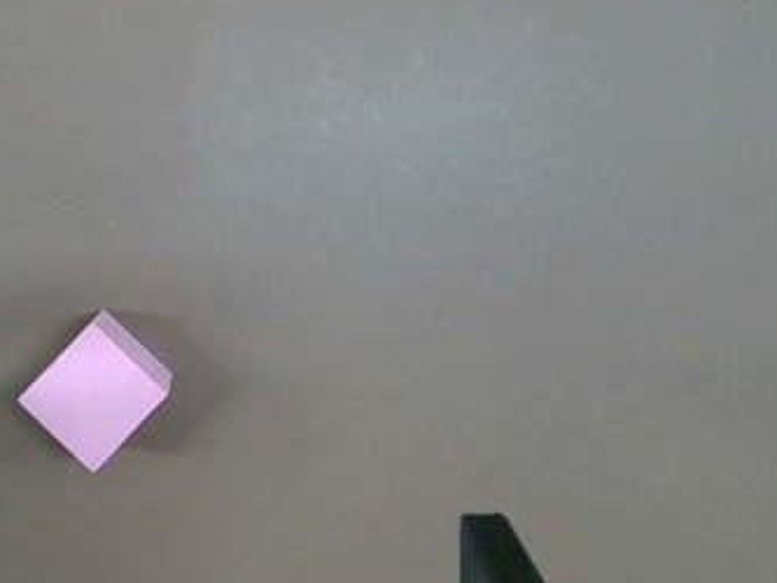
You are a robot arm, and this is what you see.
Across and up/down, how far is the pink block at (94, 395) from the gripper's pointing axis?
7.7 cm to the left / 8.8 cm down

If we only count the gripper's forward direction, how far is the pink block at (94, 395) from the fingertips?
approx. 33.1 cm

